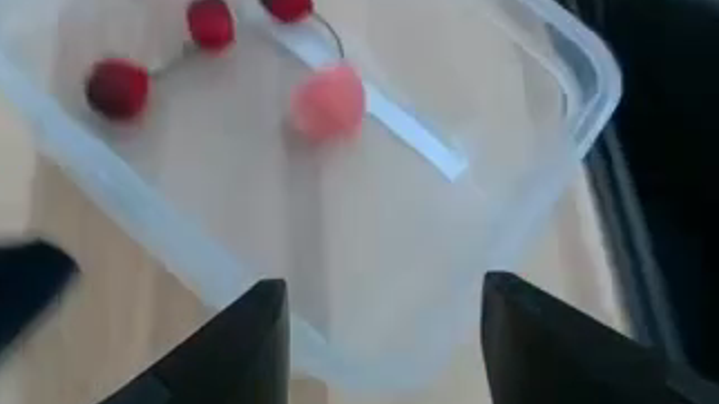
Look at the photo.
In standard image coordinates, is the x value of the small red cherry-like fruit near [117, 83] greater than half the image width? Format: JSON
Answer: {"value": "no"}
To slide the red cherry near [211, 18] away from the centre of the photo, which side of it should you push on, right or left? Format: JSON
Answer: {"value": "right"}
After turning this image 90 degrees to the right, is the red cherry near [211, 18] in the bottom or top half? Format: JSON
Answer: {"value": "top"}
Sweeping upward from the bottom border of the picture, would the red cherry near [211, 18] be reached before the small red cherry-like fruit near [117, 83]? Format: JSON
Answer: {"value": "no"}
